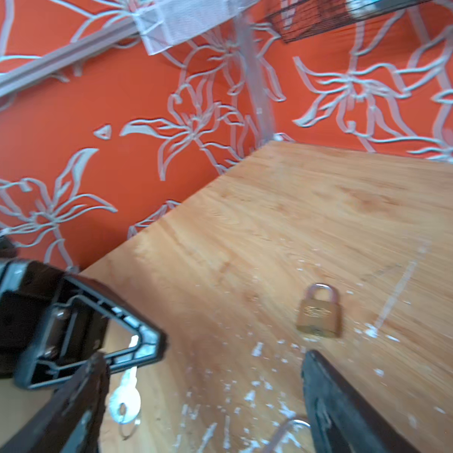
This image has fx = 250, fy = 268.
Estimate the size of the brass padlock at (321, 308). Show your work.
True size ≈ 7.6 cm
Edges: (316, 335), (327, 284)
Size in pixels = √((327 - 316)² + (335 - 284)²) = 52 px
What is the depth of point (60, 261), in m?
0.709
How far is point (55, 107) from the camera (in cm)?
59.8
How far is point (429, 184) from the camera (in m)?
0.447
